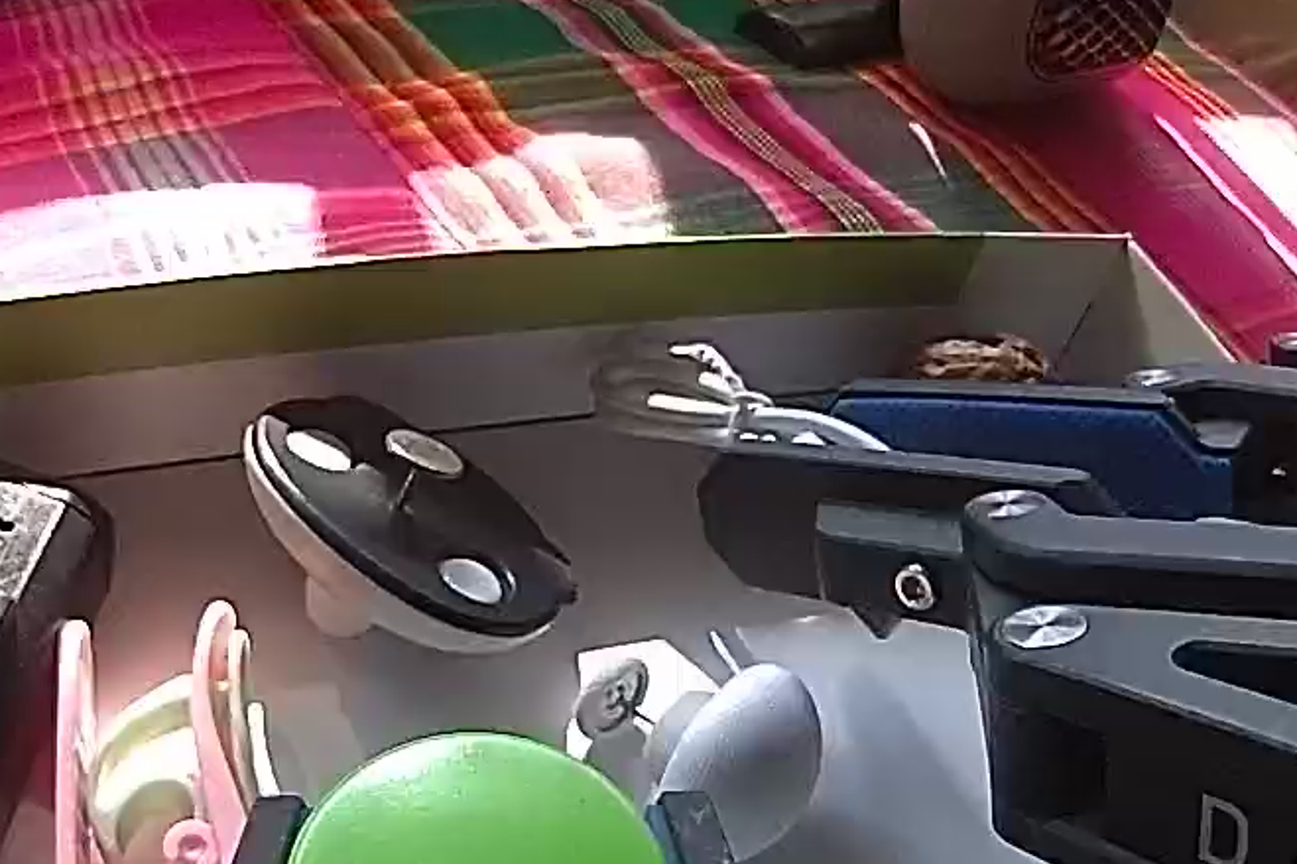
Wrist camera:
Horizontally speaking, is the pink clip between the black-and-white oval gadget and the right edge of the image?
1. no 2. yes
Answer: 1
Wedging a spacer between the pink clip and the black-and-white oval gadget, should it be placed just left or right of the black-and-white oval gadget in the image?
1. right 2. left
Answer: 2
